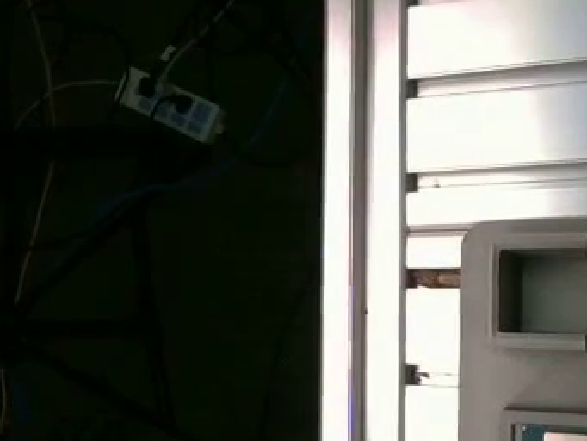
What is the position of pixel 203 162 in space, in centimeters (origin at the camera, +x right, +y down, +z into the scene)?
(-15.7, -9.9, 124.5)

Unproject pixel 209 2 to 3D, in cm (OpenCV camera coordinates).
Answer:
(-14.9, -38.7, 128.8)

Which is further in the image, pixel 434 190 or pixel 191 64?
pixel 191 64

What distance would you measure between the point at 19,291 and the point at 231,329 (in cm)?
50.3

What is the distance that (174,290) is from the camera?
123.9 cm

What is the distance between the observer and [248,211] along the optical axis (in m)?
1.192

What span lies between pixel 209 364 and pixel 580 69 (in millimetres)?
1018

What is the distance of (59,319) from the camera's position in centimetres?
135.4

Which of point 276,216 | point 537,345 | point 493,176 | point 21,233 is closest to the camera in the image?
point 537,345

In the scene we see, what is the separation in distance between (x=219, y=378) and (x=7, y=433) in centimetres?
51.4

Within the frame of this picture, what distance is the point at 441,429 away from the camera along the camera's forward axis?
248mm

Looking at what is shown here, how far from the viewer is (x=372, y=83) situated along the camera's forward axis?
28.1cm

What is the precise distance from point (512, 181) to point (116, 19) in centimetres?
125.4

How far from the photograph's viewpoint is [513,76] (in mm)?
257

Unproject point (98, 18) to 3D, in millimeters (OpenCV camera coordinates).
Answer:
(-374, -387, 1396)

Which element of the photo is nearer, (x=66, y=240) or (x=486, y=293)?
(x=486, y=293)

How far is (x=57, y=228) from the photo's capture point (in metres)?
1.384

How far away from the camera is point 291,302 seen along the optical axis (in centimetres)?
113.2

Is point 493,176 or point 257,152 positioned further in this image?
point 257,152

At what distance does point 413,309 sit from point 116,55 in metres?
1.220

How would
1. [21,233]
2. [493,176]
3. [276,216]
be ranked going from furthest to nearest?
[21,233], [276,216], [493,176]

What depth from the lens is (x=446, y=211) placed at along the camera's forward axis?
10.28 inches

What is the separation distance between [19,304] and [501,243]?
134.1 centimetres
